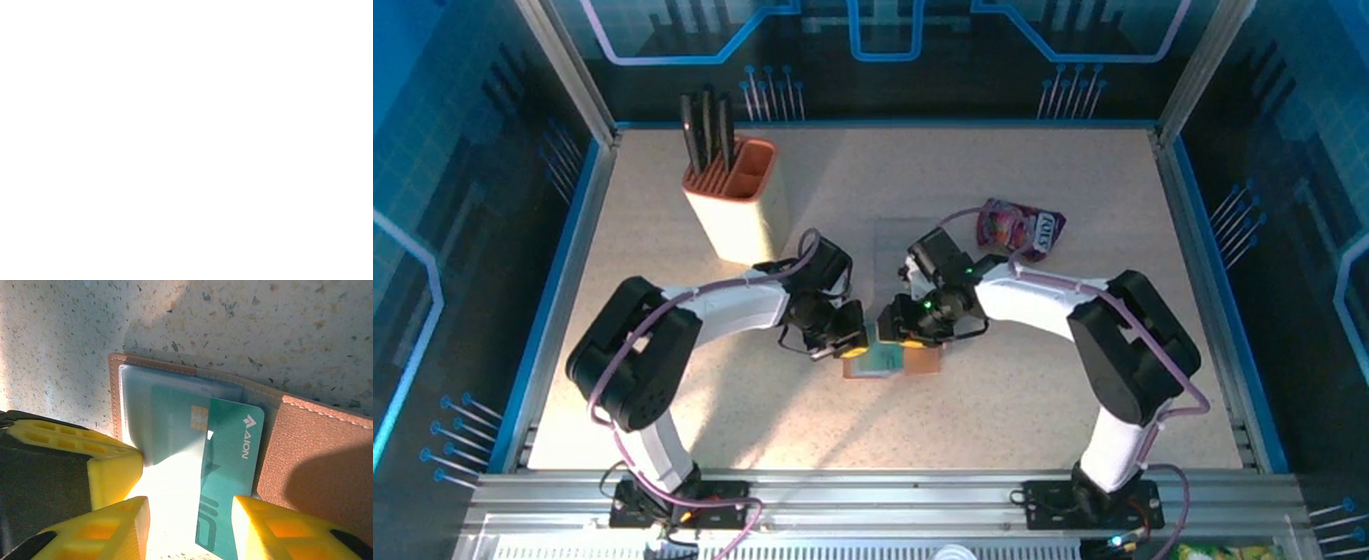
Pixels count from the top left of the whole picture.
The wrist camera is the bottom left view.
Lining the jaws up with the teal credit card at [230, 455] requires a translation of 0.016 m to the right and 0.018 m up.
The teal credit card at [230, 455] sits 0.095 m from the camera.
